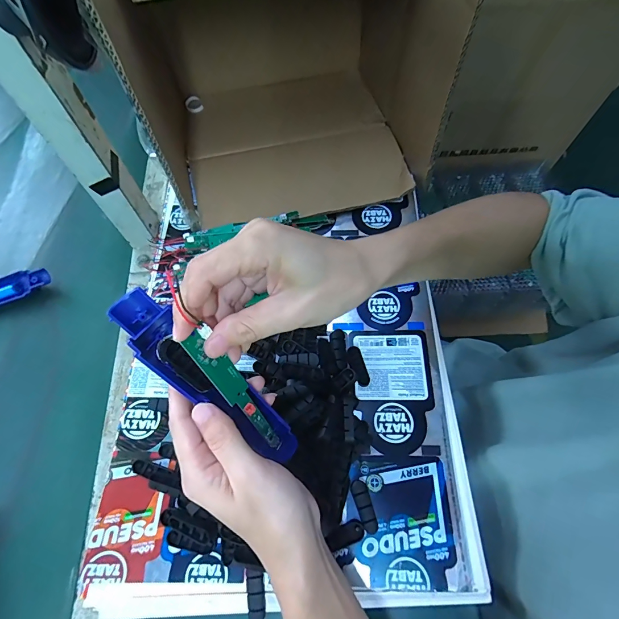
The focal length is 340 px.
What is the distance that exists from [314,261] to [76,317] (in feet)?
1.49

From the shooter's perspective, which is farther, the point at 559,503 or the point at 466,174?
the point at 466,174

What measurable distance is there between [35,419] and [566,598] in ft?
1.96

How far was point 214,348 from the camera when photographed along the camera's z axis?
0.703ft

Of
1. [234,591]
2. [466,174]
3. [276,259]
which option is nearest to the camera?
[276,259]

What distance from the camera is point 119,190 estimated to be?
1.341 feet

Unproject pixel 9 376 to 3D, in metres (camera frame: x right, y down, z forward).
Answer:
(-0.404, 0.090, 0.462)

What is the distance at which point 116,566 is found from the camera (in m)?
0.33

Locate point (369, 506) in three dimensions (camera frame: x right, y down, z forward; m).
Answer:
(0.061, 0.198, 0.347)

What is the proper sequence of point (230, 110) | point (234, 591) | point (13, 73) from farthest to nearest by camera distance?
1. point (230, 110)
2. point (234, 591)
3. point (13, 73)

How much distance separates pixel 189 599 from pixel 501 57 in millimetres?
1094

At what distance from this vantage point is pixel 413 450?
14.68 inches

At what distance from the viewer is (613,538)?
0.823 feet

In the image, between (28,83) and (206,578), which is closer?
(28,83)

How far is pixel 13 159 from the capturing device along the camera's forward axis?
23.50 inches

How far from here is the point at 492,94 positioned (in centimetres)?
86.8

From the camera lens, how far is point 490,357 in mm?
573

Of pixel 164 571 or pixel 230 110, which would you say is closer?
pixel 164 571

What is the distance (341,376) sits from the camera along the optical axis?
0.39m

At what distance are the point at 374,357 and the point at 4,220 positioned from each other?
612 millimetres

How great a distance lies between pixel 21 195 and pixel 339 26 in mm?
568

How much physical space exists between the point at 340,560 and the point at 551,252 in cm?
35.3

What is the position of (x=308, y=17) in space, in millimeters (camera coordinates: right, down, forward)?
(-2, -420, 495)
